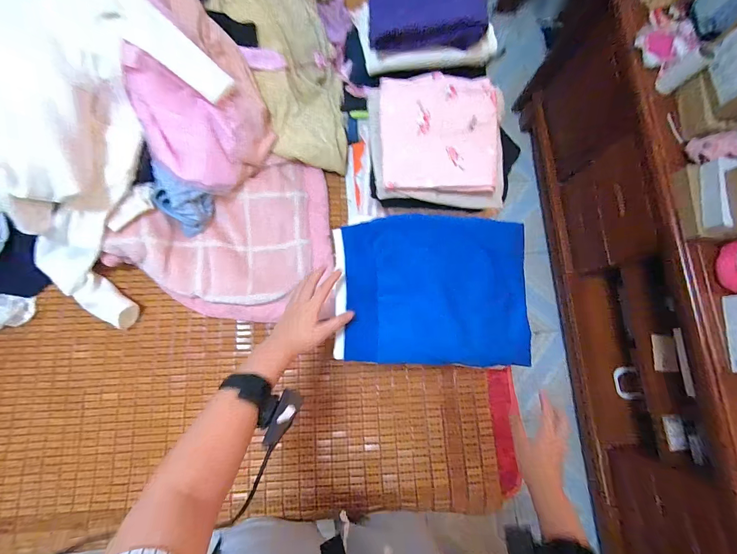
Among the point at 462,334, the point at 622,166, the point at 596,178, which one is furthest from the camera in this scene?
the point at 596,178

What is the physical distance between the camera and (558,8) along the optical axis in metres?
1.551

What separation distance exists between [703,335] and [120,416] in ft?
4.072

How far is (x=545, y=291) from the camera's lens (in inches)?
53.52

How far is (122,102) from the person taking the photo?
0.645 meters

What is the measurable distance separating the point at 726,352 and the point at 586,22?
103.9cm

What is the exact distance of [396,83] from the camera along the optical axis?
1.967 feet

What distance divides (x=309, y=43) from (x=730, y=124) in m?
0.958

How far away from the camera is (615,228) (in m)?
1.017

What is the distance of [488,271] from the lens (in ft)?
1.907

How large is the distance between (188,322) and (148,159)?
13.03 inches

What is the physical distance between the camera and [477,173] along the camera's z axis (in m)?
0.594

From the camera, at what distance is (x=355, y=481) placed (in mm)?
670

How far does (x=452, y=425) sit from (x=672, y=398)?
674mm

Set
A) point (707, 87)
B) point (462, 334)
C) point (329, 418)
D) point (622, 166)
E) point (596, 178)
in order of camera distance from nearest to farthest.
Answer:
point (462, 334) < point (329, 418) < point (707, 87) < point (622, 166) < point (596, 178)

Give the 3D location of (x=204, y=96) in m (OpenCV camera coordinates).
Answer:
(-0.314, -0.346, 0.655)

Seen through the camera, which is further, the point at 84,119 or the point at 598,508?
the point at 598,508

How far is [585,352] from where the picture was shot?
1184 millimetres

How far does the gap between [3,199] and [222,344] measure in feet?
1.372

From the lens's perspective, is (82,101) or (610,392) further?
(610,392)

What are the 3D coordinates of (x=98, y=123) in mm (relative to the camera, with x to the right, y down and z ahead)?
(-495, -280, 624)

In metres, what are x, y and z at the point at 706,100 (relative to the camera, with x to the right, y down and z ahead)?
(0.767, -0.400, 0.773)
